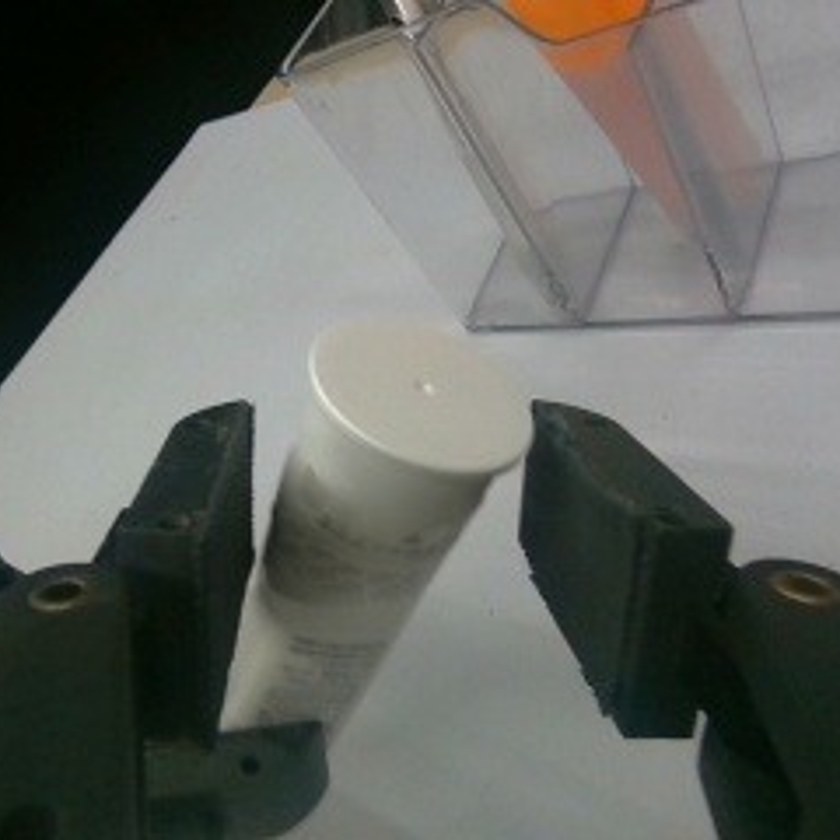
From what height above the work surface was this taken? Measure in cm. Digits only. 15.9
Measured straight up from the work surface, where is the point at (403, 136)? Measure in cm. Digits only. 7.7
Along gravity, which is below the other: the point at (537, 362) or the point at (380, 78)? point at (537, 362)
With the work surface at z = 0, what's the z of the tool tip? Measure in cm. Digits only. 8.3
